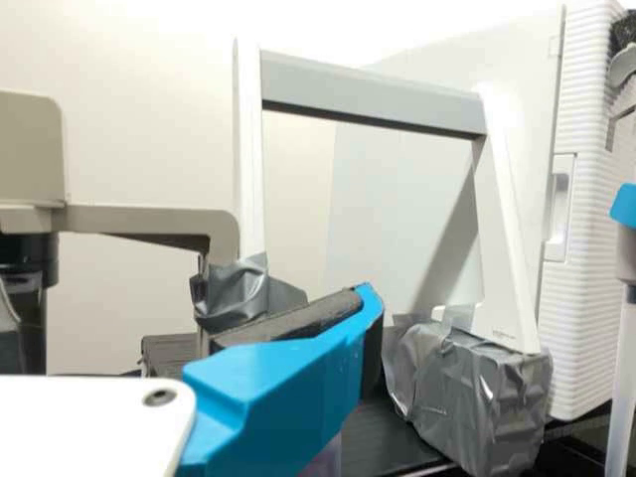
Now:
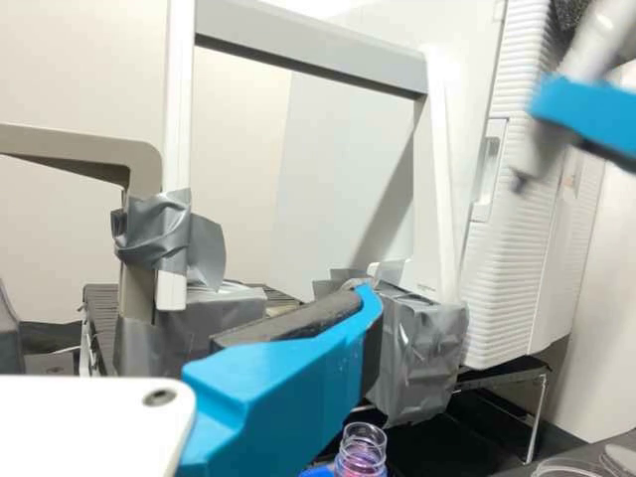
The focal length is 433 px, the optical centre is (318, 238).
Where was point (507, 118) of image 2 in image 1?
[574, 153]
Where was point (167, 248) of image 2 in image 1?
[248, 315]
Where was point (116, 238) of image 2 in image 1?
[196, 305]
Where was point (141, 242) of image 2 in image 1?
[222, 310]
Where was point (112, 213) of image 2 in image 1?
[191, 279]
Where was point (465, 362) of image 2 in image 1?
[551, 412]
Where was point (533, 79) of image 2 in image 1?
[598, 113]
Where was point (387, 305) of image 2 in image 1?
[464, 356]
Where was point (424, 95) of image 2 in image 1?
[483, 136]
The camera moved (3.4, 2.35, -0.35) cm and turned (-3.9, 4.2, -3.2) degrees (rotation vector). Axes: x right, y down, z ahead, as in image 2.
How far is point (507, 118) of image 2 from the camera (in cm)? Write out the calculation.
In image 1: (574, 153)
Lens distortion: small
With the camera's turn undone = (574, 153) rotated by (3.9, -4.2, 3.2) degrees = (541, 139)
Parallax in x = 541 - 507 = 34 px
Pixels from centre = 541 - 318 = 223 px
Depth = (focal length * move right - pixels from centre * move ahead) / parallax = (433 * 3.4 - 223 * (-0.35)) / 34 = (1472.2 - (-78.05)) / 34 = 1550.25 / 34 = 45.6 cm
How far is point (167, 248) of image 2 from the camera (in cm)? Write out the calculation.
In image 1: (248, 315)
Lens distortion: small
With the camera's turn undone = (248, 315) rotated by (3.9, -4.2, 3.2) degrees = (212, 281)
Parallax in x = 212 - 167 = 45 px
Pixels from centre = 212 - 318 = -106 px
Depth = (focal length * move right - pixels from centre * move ahead) / parallax = (433 * 3.4 - (-106) * (-0.35)) / 45 = (1472.2 - 37.1) / 45 = 1435.1 / 45 = 31.9 cm
